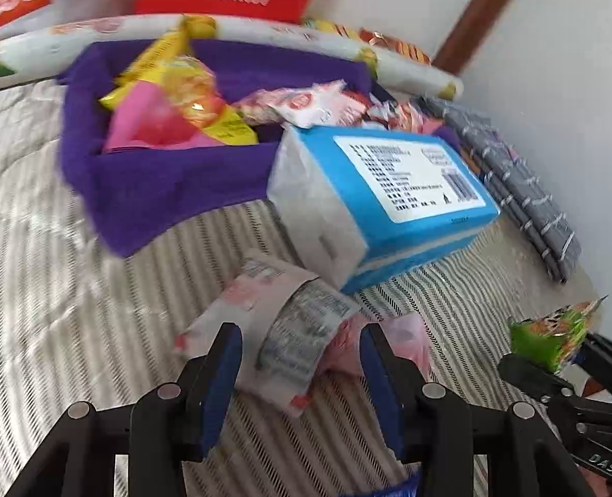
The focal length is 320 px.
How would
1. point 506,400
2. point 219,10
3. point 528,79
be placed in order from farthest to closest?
1. point 528,79
2. point 219,10
3. point 506,400

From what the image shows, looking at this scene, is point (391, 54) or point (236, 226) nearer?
point (236, 226)

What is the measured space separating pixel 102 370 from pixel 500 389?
24.5 cm

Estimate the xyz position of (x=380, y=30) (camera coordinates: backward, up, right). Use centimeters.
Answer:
(-52.6, 45.0, 15.6)

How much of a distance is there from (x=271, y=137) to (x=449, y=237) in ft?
0.450

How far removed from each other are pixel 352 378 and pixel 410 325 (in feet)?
0.132

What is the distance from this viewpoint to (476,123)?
46.1 centimetres

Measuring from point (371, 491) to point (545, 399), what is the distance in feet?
0.348

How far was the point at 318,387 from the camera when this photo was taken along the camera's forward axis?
14.1 cm

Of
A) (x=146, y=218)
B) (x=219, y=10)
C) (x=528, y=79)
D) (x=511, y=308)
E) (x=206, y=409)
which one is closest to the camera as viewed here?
(x=206, y=409)

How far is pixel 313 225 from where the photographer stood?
16.7 centimetres

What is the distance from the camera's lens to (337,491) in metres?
0.113

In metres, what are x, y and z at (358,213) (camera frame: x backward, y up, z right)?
(-0.142, 0.016, 0.024)

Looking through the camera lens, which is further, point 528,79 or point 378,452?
point 528,79

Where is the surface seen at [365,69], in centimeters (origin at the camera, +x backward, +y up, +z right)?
(-35.9, 23.4, 7.9)

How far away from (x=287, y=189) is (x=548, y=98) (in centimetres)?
67.3

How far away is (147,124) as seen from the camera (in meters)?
0.153

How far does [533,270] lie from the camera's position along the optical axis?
29.7 cm

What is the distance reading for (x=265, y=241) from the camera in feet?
0.611

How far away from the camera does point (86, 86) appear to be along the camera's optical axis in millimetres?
159

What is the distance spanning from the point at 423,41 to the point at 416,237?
0.679m

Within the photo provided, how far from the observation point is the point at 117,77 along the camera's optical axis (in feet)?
0.718

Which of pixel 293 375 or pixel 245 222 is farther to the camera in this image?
pixel 245 222
